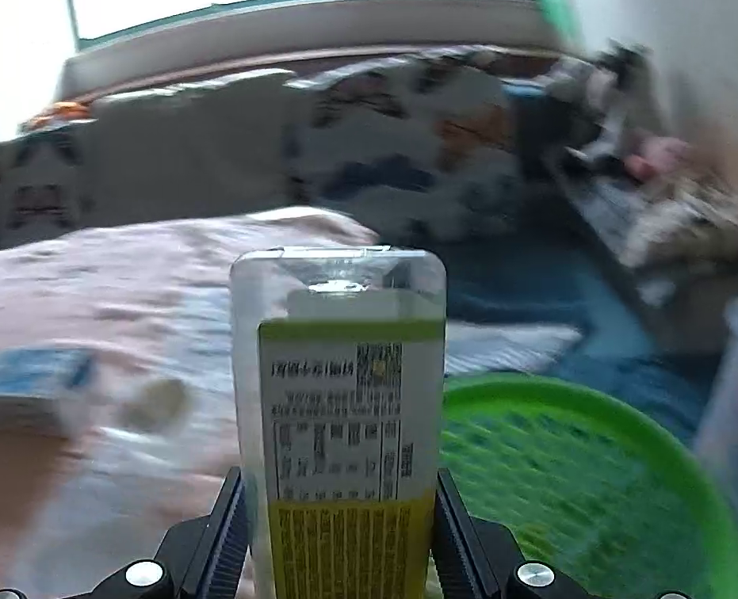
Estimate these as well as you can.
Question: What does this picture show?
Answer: A gripper holds a clear container with a printed label in front of a bed, with a basket beside it.

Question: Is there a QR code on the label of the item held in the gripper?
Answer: Yes

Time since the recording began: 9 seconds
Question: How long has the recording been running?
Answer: 9 seconds

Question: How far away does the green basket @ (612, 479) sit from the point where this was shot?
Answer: Looks like 292 mm.

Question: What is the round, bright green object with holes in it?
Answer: A plastic basket

